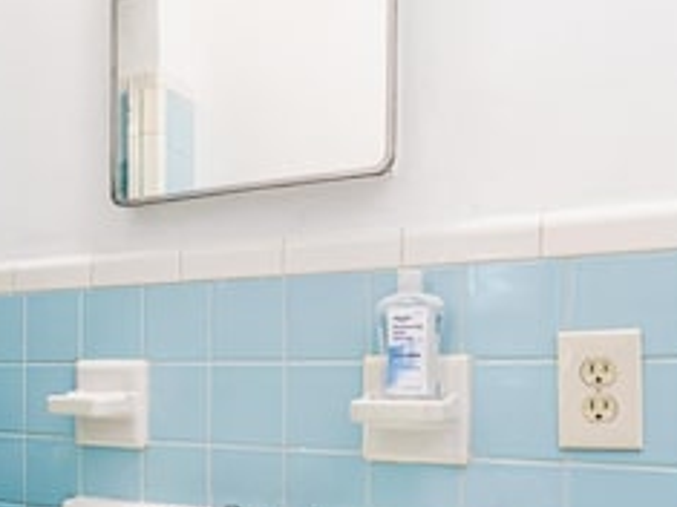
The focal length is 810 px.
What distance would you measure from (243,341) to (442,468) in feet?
1.00

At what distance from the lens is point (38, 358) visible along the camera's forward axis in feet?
3.92

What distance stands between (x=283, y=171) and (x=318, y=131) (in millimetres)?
66

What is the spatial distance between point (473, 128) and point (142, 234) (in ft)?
1.56

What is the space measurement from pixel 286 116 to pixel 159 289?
0.29m

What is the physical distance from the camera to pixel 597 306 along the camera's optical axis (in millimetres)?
926

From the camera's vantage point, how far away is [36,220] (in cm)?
125

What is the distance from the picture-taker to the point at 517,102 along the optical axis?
3.31 ft

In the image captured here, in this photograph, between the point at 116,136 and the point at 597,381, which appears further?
the point at 116,136

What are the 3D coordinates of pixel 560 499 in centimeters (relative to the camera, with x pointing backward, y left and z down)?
(-91, -24, 27)

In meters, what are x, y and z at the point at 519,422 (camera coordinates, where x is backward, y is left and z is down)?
(-0.94, -0.20, 0.19)

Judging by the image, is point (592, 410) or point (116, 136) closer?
point (592, 410)

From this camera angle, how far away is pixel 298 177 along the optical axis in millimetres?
1078

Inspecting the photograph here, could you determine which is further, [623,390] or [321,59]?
[321,59]

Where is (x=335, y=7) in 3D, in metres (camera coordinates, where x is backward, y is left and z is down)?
(-1.10, 0.01, -0.30)

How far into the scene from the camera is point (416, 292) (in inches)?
39.0

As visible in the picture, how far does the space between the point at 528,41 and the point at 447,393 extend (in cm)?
41

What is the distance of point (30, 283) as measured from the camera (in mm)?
1218

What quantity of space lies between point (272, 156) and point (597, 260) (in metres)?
0.42

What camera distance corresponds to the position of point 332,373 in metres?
1.02

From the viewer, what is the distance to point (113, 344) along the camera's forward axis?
3.76 ft
